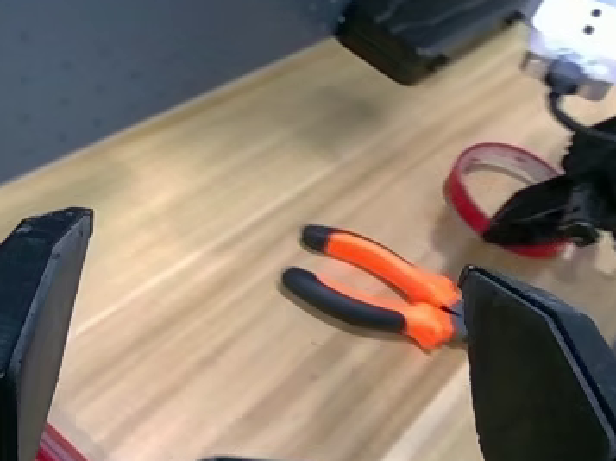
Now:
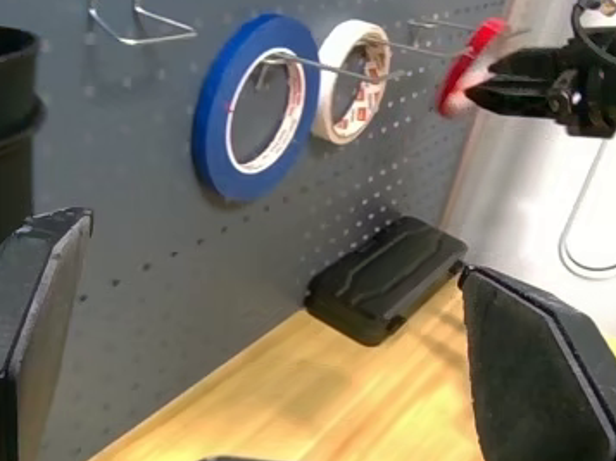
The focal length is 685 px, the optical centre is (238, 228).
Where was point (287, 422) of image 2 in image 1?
[303, 145]
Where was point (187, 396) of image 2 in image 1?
[194, 104]
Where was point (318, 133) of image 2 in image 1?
out of view
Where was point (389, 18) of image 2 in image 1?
out of view
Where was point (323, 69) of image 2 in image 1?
out of view
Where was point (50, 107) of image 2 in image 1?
out of view
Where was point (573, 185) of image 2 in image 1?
out of view
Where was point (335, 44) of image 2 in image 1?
out of view
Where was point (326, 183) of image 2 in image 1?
out of view
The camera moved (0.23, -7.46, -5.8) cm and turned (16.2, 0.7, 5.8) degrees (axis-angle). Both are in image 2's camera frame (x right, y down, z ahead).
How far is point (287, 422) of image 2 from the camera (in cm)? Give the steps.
Match in image 1: (303, 145)
Lens distortion: small
Corrected for the turn = (303, 145) rotated by (-16.2, -0.7, -5.8) degrees = (296, 334)
Parallax in y = 334 - 422 = -88 px
Pixels from centre = 334 - 228 = 106 px
Depth = (focal length * move down - pixels from centre * move ahead) / parallax = (685 * (-7.46) - 106 * (-5.8)) / (-88) = (-5110.1 - (-614.8)) / (-88) = -4495.3 / (-88) = 51.1 cm
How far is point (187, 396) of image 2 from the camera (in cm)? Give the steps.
Match in image 1: (194, 104)
Lens distortion: small
Corrected for the turn = (194, 104) rotated by (-16.2, -0.7, -5.8) degrees = (184, 304)
Parallax in y = 304 - 396 = -92 px
Pixels from centre = 304 - 228 = 76 px
Depth = (focal length * move down - pixels from centre * move ahead) / parallax = (685 * (-7.46) - 76 * (-5.8)) / (-92) = (-5110.1 - (-440.8)) / (-92) = -4669.3 / (-92) = 50.8 cm
